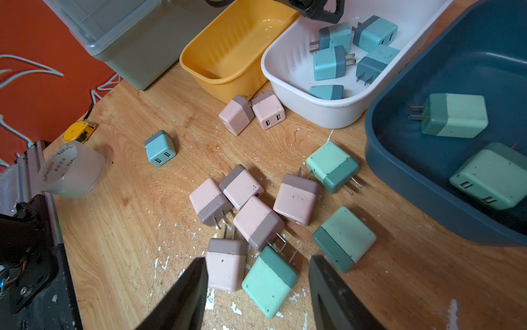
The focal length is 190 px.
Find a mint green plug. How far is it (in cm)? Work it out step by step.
Location: (269, 281)
Endpoints: (250, 270), (287, 294)
Span in the image = sqrt((287 - 250)^2 + (294 - 270)^2) = 44 px
Real span ≈ 4.0 cm
Distance from the camera = focal length * real span / span in the image = 190 * 4.0 / 44 = 17.3 cm
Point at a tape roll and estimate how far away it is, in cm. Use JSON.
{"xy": [72, 171], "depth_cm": 32.5}
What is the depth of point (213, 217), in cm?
23.3
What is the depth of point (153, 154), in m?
0.309
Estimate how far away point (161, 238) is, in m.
0.264
